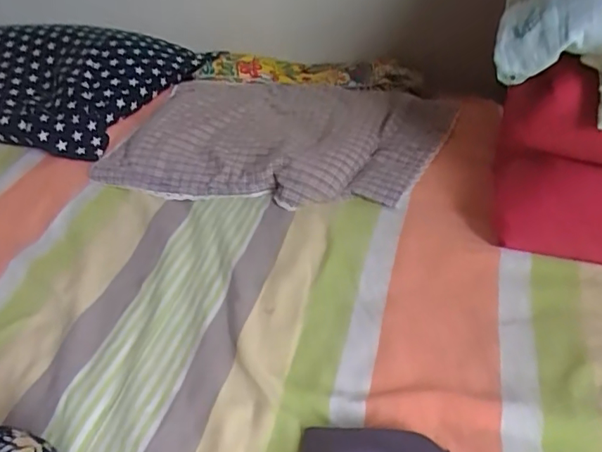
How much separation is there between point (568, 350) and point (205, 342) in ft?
1.13

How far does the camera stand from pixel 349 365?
0.51m

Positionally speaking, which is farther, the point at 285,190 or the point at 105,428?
the point at 285,190

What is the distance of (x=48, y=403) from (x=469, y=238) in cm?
48.5

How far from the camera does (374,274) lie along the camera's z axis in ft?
1.95

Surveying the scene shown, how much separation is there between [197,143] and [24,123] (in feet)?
0.91

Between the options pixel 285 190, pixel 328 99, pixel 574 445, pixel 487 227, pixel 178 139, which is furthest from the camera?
pixel 328 99

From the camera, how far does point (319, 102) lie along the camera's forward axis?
89.6cm

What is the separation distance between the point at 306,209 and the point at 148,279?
219 millimetres

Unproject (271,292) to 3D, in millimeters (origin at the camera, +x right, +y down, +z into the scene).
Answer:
(-33, 74, 587)

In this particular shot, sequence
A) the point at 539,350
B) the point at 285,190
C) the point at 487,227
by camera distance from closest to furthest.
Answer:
1. the point at 539,350
2. the point at 487,227
3. the point at 285,190

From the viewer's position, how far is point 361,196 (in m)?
0.70

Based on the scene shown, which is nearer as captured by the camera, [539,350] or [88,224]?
[539,350]

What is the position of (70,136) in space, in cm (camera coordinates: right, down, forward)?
(-36.6, -14.2, 82.4)

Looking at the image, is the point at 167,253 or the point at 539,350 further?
the point at 167,253

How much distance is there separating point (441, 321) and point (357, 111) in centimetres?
44.0

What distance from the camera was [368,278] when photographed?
590 millimetres

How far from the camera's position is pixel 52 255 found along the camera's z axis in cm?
63.2

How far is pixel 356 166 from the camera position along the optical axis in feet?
2.40

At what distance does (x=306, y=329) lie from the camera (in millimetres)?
546

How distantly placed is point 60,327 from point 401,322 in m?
0.37

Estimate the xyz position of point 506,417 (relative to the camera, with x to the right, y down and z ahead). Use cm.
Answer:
(17.3, 16.2, 45.5)

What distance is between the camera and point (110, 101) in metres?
0.87
